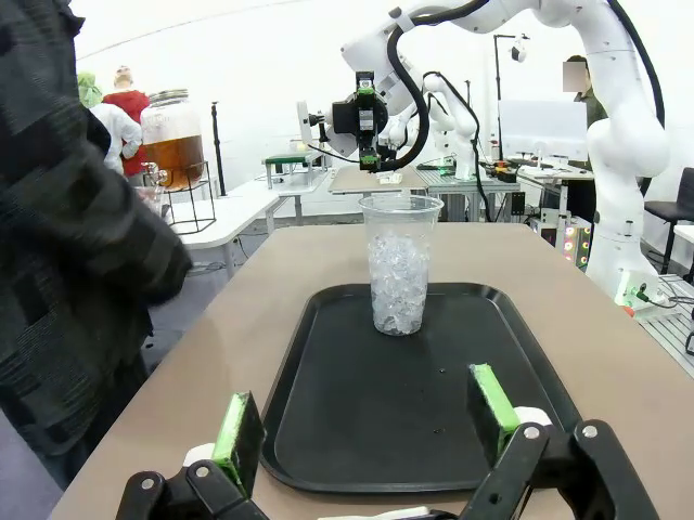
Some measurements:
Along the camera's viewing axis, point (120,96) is 225.3 centimetres out.
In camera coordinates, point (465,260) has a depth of 64.7 centimetres.
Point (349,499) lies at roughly 24.1 centimetres from the camera.
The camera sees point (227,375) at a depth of 38.9 centimetres.
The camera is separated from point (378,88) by 68.8 centimetres.
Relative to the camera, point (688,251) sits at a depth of 235.7 centimetres.
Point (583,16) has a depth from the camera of 50.9 centimetres.
